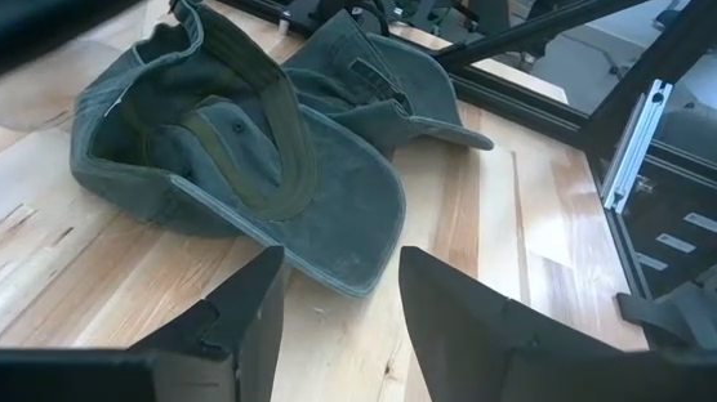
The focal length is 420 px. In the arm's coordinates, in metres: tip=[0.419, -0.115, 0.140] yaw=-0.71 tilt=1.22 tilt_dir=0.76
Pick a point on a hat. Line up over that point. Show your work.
Hat: pixel (203, 150)
Where the gripper would land: below the picture
Error right in the picture ≈ -0.062 m
Error up in the picture ≈ 0.178 m
Picture right, in the arm's axes = (cos(yaw), sin(yaw)) = (cos(-0.71), sin(-0.71)) = (0.758, -0.652)
Picture up, in the arm's axes = (-sin(yaw), cos(yaw)) = (0.652, 0.758)
Move = error right × picture right + error up × picture up = -0.062 × (0.758, -0.652) + 0.178 × (0.652, 0.758) = (0.069, 0.175) m
New position = tip + move = (0.419, -0.115) + (0.069, 0.175) = (0.488, 0.060) m
Distance to move = √(0.069² + 0.175²) = 0.188 m
Already lined up (within 0.02 m)? 0.188 ≥ 0.02, so no
